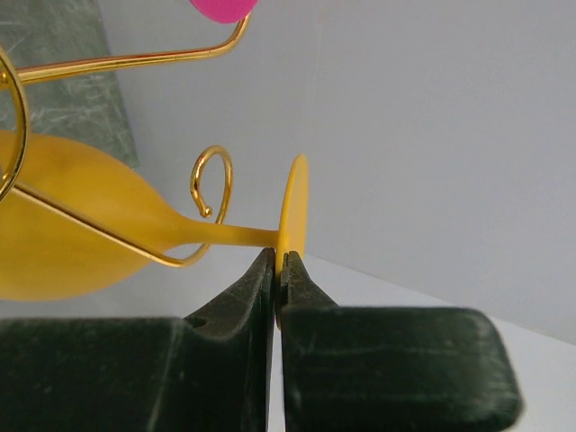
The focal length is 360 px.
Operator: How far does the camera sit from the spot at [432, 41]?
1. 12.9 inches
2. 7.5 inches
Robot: 1.
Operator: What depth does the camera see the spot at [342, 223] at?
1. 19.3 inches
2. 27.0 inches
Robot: 1.
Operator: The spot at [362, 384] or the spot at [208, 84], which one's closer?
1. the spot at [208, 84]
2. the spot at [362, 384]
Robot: 2.
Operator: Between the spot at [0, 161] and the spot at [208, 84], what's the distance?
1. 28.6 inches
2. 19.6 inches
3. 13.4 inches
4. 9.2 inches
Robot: 3.
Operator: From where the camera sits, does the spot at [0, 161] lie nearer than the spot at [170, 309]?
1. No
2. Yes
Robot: 2.
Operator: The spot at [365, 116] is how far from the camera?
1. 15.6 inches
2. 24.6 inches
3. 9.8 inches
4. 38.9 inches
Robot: 1.
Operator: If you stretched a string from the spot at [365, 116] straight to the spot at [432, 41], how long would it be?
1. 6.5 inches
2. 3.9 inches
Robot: 2.
